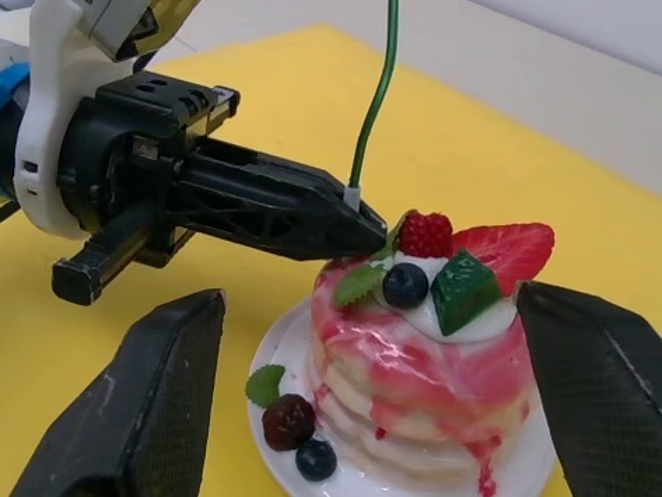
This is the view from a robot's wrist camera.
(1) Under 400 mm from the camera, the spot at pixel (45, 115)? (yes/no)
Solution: Yes
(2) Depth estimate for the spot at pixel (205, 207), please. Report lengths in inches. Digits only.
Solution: 7.2
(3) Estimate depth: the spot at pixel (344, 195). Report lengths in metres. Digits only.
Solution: 0.188
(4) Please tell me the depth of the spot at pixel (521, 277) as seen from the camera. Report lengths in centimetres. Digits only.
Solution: 17.3
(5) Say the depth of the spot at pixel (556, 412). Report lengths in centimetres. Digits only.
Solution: 8.8
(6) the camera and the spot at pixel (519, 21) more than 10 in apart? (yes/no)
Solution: Yes
